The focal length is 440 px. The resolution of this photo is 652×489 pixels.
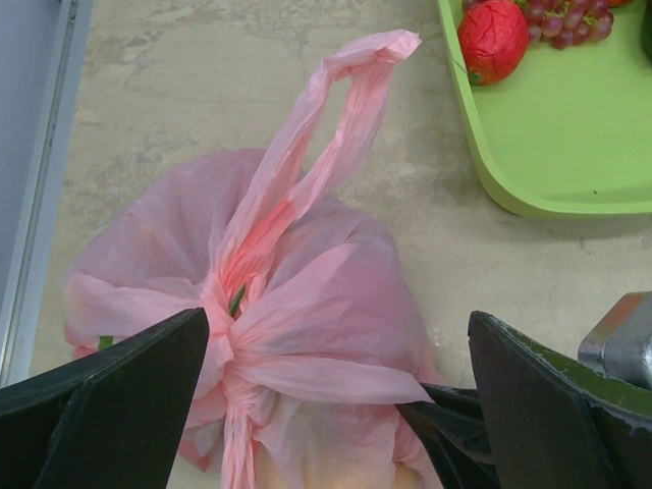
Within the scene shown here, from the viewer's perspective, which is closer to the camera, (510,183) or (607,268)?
(510,183)

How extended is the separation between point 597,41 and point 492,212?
0.215 m

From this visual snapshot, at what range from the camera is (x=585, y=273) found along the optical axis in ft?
1.187

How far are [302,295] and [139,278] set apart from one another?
0.099m

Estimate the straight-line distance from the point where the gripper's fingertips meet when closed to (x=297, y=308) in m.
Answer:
0.084

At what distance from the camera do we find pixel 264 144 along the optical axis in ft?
1.377

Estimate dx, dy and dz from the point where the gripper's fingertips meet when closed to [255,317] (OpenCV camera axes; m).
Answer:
(-0.040, 0.012, 0.081)

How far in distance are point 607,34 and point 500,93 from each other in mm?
125

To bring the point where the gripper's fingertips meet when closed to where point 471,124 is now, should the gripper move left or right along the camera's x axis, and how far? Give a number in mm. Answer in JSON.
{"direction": "right", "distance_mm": 106}

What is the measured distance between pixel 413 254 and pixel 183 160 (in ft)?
0.754

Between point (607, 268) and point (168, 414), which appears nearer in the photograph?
point (168, 414)

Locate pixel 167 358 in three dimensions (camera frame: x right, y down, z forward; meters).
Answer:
(-0.042, 0.030, 0.120)

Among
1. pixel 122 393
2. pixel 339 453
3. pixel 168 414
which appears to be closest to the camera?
pixel 122 393

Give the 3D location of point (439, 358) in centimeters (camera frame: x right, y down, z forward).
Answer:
(9.4, 9.4, 35.3)

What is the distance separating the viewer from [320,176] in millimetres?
214

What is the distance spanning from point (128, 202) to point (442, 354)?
1.017ft

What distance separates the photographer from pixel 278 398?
247 millimetres

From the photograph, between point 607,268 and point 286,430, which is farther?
point 607,268

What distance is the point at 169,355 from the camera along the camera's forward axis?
12.1 cm

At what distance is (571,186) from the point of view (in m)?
0.381

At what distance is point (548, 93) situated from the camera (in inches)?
16.08

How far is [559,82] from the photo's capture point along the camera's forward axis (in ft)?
1.348

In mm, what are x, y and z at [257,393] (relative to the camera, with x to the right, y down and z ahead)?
(-37, 81, 240)

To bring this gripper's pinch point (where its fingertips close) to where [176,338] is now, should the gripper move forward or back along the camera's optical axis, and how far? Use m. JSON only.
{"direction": "back", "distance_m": 0.023}

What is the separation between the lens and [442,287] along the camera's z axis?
369 mm

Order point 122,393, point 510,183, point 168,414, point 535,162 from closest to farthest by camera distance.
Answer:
point 122,393 < point 168,414 < point 510,183 < point 535,162

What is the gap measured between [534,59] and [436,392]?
35.1 cm
